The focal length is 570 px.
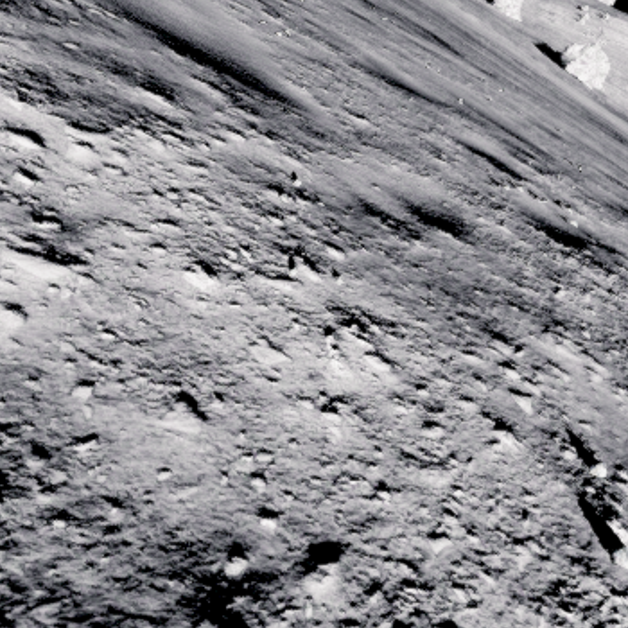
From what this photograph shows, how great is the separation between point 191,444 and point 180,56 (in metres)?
2.17

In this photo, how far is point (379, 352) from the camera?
156cm

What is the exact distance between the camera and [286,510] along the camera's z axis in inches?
41.6

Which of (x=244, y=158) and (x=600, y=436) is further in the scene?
(x=244, y=158)

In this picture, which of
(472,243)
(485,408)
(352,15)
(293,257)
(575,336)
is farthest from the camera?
(352,15)

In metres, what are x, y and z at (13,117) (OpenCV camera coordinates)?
(-0.86, -0.56, 1.69)

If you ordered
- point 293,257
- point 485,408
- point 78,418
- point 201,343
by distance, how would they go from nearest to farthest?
point 78,418 → point 201,343 → point 485,408 → point 293,257

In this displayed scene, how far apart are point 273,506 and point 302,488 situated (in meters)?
0.08

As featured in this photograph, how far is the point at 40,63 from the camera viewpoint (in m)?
2.00

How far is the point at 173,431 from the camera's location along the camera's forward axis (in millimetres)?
1094

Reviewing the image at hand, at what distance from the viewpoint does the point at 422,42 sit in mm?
9026

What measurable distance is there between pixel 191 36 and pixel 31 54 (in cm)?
119

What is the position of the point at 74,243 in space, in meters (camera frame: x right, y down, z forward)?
(-0.57, -0.16, 1.39)

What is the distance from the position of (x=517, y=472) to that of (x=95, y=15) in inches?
98.9

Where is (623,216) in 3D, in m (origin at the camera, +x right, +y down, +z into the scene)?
(2.90, -0.90, 5.38)

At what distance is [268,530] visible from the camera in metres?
1.01

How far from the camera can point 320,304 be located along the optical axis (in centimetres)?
162

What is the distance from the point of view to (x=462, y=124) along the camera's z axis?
4.92 meters

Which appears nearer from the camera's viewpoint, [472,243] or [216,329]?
[216,329]

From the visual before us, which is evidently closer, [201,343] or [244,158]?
[201,343]

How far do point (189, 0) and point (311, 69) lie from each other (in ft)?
2.73

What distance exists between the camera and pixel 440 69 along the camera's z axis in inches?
288

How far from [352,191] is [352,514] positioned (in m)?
1.58
